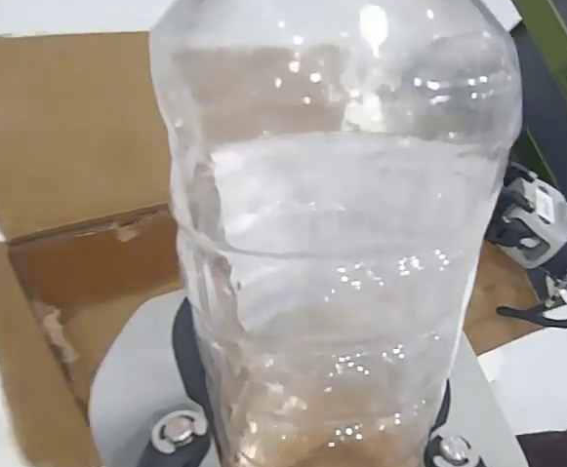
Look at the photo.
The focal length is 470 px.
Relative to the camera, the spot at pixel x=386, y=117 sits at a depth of 2.7 in.
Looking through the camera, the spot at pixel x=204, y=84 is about 2.8 in away.
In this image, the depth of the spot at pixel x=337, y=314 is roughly 3.0 in.
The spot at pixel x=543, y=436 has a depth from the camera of 40.5 in.
